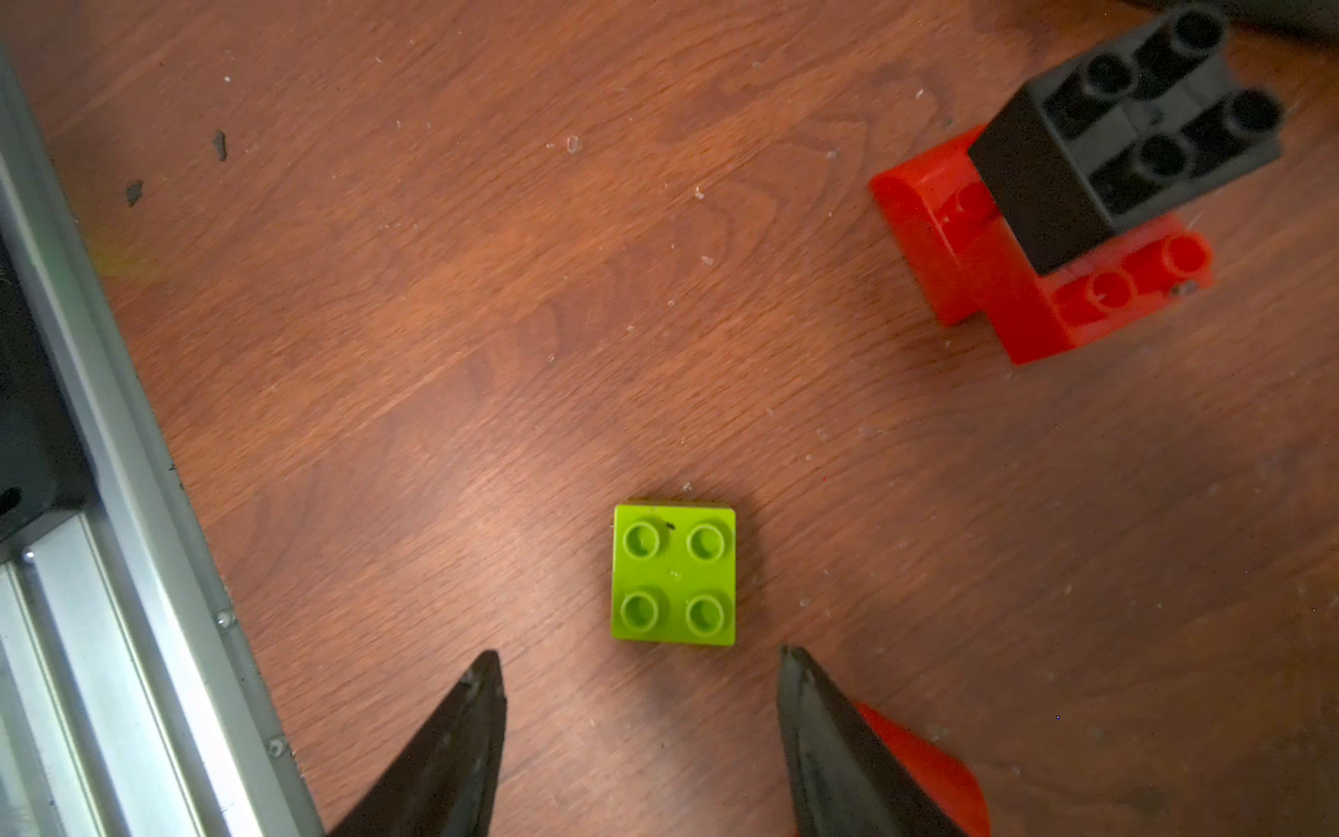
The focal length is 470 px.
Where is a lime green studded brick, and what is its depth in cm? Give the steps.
Location: (675, 575)
Edges: (613, 574), (736, 576)
Span in pixels = sqrt((736 - 613)^2 + (576 - 574)^2) = 123 px
Real span: about 3.1 cm
Distance = focal length * real span / span in pixels = 470 * 3.1 / 123 = 11.8 cm
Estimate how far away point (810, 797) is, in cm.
8.2
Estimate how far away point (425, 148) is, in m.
0.157
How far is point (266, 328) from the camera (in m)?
0.157
